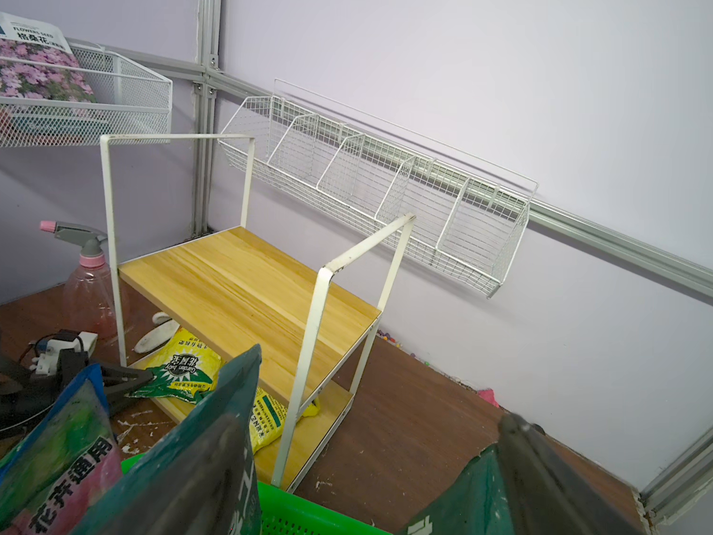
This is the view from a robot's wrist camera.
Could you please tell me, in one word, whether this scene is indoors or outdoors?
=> Indoors
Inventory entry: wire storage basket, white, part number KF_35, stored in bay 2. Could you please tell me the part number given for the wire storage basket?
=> KF_35
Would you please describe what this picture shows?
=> A white-framed rack with wooden shelves stands on a brown surface near pale walls, with white wire baskets mounted above, a pink spray bottle and yellow-and-green bags nearby, and dark green bags in the foreground.
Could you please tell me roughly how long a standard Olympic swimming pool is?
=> 50 metres
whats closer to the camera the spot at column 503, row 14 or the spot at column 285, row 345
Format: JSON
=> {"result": "spot at column 285, row 345"}
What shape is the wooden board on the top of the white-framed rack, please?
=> Flat and rectangular
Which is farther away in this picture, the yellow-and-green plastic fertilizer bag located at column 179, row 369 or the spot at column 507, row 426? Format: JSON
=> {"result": "yellow-and-green plastic fertilizer bag located at column 179, row 369"}
